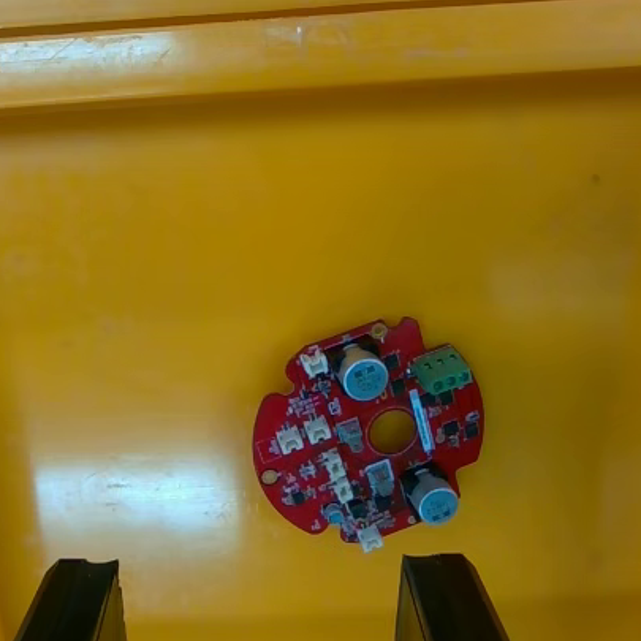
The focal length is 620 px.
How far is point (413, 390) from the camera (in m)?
0.231
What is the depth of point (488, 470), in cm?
25.3
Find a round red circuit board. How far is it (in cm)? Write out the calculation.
Location: (326, 450)
Edge pixels: (258, 479), (479, 392)
Size in the image = sqrt((479 - 258)^2 + (479 - 392)^2) = 238 px
Actual size: about 9.0 cm
Distance = focal length * actual size / size in the image = 620 * 9.0 / 238 = 23.4 cm
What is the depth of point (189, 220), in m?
0.217
